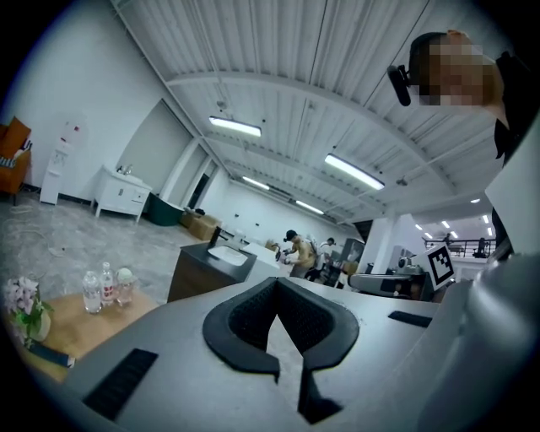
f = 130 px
Q1. What distance separates the point at 279,155 from the camera?
A1. 309 cm

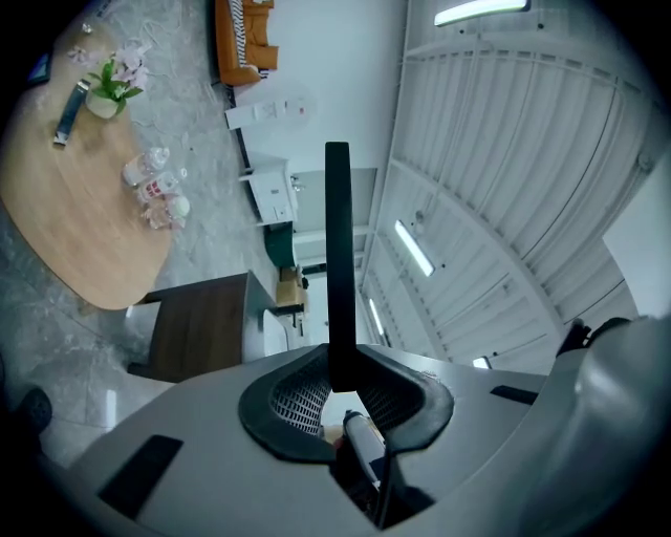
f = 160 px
Q2. What distance separates the point at 362,147 from the camera?
A2. 255 cm

